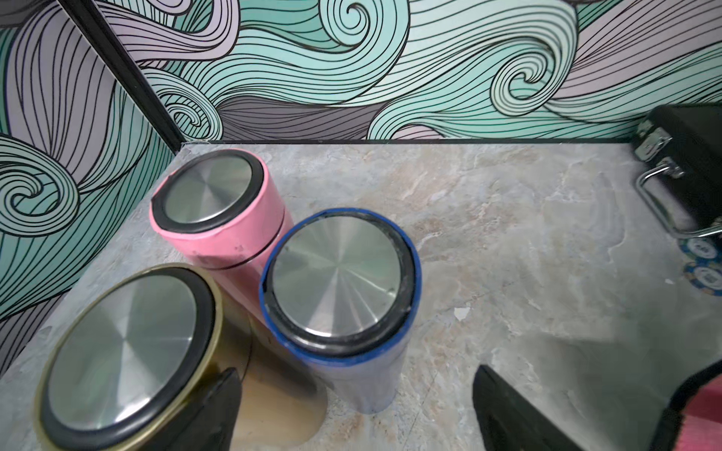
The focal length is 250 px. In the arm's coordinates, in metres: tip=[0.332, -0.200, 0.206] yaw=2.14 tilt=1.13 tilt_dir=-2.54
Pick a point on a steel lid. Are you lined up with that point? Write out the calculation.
Steel lid: at (339, 290)
Spot straight below the gripper: (356, 372)
Offset right in the image: about -0.004 m
Offset up in the image: about 0.022 m
Image right, in the arm's axes = (cos(yaw), sin(yaw)) = (cos(2.14), sin(2.14)) = (-0.539, 0.842)
Image up, in the arm's axes = (-sin(yaw), cos(yaw)) = (-0.842, -0.539)
Move = offset right * image right + offset up * image up = -0.004 * (-0.539, 0.842) + 0.022 * (-0.842, -0.539) = (-0.016, -0.015) m
Target = tip + move = (0.332, -0.200) + (-0.016, -0.015) = (0.316, -0.215) m
Distance to move = sqrt((-0.016)^2 + (-0.015)^2) = 0.022 m
Lined up (within 0.02 m)? 0.022 >= 0.02, so no
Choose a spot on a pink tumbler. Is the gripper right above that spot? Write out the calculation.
Pink tumbler: at (219, 213)
Spot straight below the gripper: (356, 372)
Offset right in the image: about -0.064 m
Offset up in the image: about 0.063 m
Image right, in the arm's axes = (cos(yaw), sin(yaw)) = (cos(2.14), sin(2.14)) = (-0.539, 0.842)
Image up, in the arm's axes = (-sin(yaw), cos(yaw)) = (-0.842, -0.539)
Move = offset right * image right + offset up * image up = -0.064 * (-0.539, 0.842) + 0.063 * (-0.842, -0.539) = (-0.019, -0.088) m
Target = tip + move = (0.332, -0.200) + (-0.019, -0.088) = (0.313, -0.288) m
Distance to move = sqrt((-0.019)^2 + (-0.088)^2) = 0.090 m
Lined up (within 0.02 m)? 0.090 >= 0.02, so no
